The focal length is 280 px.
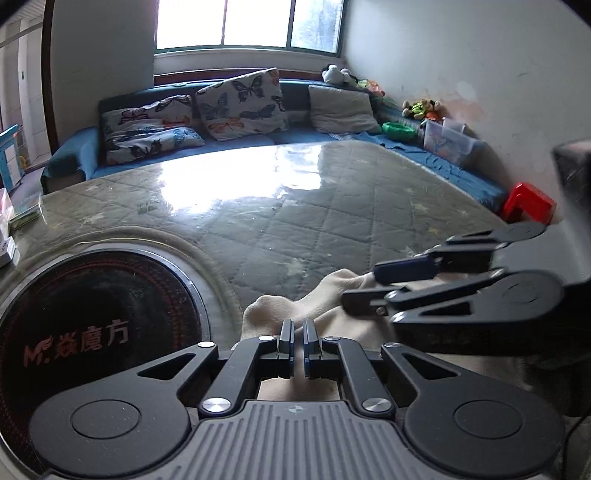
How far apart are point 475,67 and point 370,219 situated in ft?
7.221

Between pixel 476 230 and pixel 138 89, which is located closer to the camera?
pixel 476 230

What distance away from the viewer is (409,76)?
1.964 m

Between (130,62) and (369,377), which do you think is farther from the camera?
(130,62)

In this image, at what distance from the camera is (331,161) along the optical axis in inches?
18.43

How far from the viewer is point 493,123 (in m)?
1.459

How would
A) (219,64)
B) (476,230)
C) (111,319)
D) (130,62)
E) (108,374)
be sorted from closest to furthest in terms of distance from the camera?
(108,374) → (111,319) → (476,230) → (130,62) → (219,64)

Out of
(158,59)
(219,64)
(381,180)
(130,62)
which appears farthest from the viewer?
(219,64)

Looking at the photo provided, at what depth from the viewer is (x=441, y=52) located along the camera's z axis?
155.9 cm

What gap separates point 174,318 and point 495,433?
20.5cm

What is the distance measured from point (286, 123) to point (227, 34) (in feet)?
4.516

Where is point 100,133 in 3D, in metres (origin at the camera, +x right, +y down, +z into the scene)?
(-1.247, -0.800, 1.255)

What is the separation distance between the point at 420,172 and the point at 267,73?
1.668 m

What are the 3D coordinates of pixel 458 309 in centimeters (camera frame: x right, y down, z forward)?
(7.7, 2.4, 11.3)

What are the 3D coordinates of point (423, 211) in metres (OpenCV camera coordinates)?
(0.183, -0.070, 0.362)

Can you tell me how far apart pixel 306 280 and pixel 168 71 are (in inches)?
102.86

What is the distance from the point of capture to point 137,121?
131.9 cm

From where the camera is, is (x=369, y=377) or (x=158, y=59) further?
(x=158, y=59)

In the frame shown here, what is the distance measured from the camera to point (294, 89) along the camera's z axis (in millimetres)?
1836

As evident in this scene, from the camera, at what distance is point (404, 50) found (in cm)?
186.1

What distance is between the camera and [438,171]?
148.4 centimetres

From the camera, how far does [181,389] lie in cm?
6.2

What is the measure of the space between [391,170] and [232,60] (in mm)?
2474
